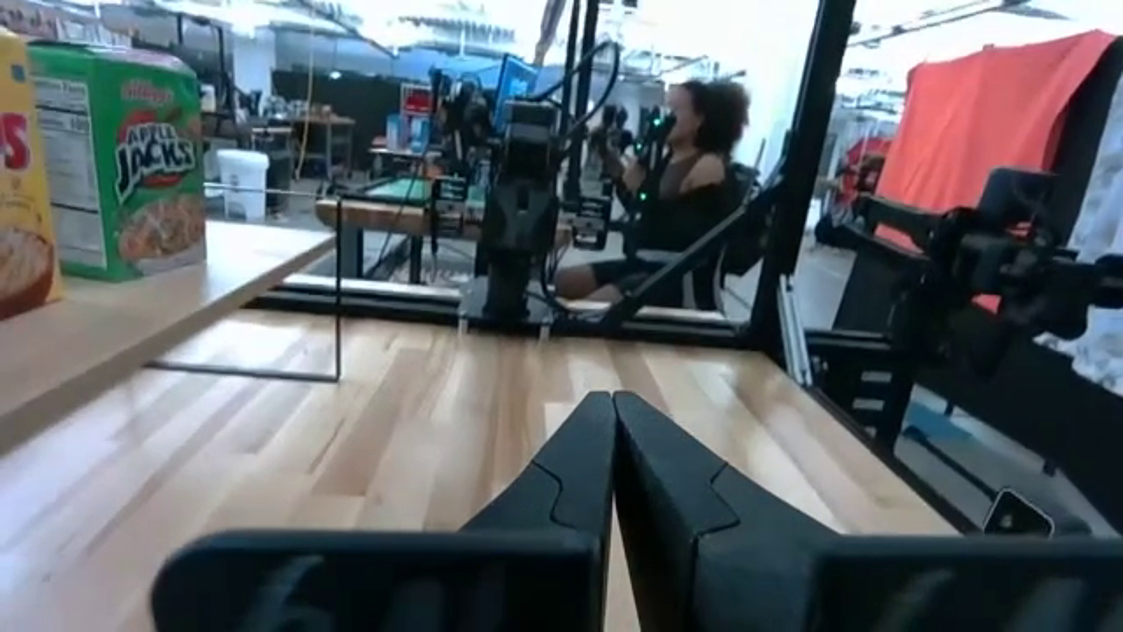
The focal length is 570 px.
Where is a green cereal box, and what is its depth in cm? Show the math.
Location: (114, 93)
Edge pixels: (112, 50), (133, 279)
Apparent size = √((133 - 112)² + (279 - 50)²) = 230 px
True size ≈ 12.6 cm
Depth = focal length · true size / apparent size = 570 · 12.6 / 230 = 31.2 cm
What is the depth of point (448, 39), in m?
4.097
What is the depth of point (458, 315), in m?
0.756
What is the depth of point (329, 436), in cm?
47.3
